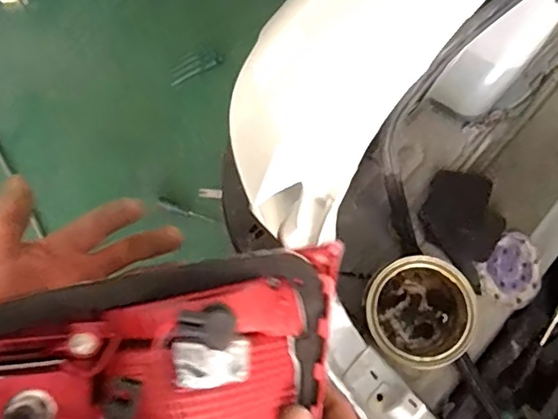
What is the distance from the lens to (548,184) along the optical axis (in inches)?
40.06

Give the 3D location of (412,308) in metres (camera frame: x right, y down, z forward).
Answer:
(0.234, 0.173, 0.901)

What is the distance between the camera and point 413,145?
1.036 meters

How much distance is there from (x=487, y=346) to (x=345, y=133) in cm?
64.3

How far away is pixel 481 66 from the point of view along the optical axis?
968 millimetres

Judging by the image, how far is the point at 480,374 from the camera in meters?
0.891

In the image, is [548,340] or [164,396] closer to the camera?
[164,396]

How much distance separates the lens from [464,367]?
90.8cm

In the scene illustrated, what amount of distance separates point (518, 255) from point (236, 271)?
0.824m

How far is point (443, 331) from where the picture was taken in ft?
2.904

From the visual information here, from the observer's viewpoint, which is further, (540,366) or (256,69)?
(540,366)

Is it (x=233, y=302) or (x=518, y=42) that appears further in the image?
(x=518, y=42)

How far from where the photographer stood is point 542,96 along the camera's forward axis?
1086 millimetres

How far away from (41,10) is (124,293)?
175.9 centimetres

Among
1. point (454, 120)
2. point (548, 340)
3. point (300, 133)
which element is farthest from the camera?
point (454, 120)

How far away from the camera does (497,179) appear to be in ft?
3.336

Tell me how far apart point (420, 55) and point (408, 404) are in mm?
473

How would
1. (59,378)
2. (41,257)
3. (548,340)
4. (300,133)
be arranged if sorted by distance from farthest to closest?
1. (548,340)
2. (300,133)
3. (41,257)
4. (59,378)

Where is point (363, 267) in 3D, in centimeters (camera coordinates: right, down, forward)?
(15.9, 10.8, 95.7)

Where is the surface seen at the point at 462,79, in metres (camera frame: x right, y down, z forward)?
(0.355, -0.251, 0.992)

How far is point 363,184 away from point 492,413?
459 millimetres

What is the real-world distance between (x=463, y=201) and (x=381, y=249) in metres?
0.174

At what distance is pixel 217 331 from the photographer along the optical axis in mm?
271
